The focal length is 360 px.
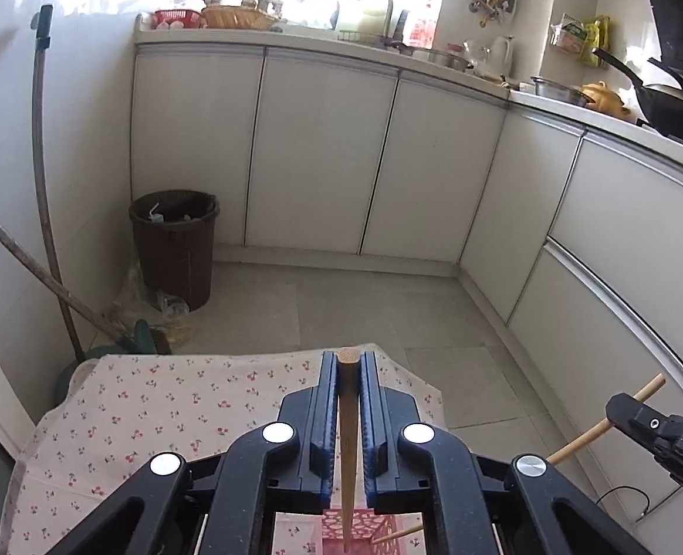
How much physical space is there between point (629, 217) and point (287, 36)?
0.982m

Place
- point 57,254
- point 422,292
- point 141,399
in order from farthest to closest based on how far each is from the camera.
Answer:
point 422,292 → point 57,254 → point 141,399

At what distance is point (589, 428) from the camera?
672 mm

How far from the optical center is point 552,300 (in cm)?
86.1

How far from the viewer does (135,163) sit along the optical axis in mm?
965

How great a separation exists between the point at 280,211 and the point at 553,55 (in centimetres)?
131.7

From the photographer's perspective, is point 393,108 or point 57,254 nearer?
point 57,254

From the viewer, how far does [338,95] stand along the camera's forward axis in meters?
0.970

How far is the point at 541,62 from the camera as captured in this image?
1158 millimetres

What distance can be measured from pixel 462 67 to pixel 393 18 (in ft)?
1.235

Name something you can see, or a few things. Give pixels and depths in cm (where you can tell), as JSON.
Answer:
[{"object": "dark waste bin", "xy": [175, 243], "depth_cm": 84.3}, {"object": "cherry-print cloth", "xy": [164, 420], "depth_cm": 40.8}, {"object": "wooden chopstick", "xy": [350, 455]}]

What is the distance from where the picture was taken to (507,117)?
1052 mm

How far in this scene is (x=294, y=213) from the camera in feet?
3.800

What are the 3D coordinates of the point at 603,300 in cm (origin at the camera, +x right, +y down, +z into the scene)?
(60.9, 5.5, 68.3)

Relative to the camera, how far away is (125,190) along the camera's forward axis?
960 millimetres

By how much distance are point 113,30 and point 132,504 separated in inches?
40.31

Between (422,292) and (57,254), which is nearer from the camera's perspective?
(57,254)

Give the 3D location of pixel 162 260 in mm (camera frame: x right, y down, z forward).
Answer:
(-466, -44, 862)
